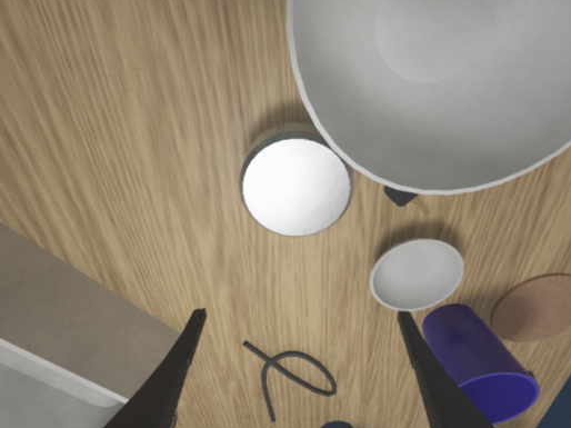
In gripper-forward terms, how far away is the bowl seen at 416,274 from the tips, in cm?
16.3 cm
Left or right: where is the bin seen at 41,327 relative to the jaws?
Left
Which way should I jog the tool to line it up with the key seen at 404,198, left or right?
Right
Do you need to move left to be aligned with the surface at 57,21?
Yes
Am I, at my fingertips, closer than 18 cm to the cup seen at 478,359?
No
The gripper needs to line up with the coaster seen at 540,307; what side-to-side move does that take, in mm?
Right 254 mm
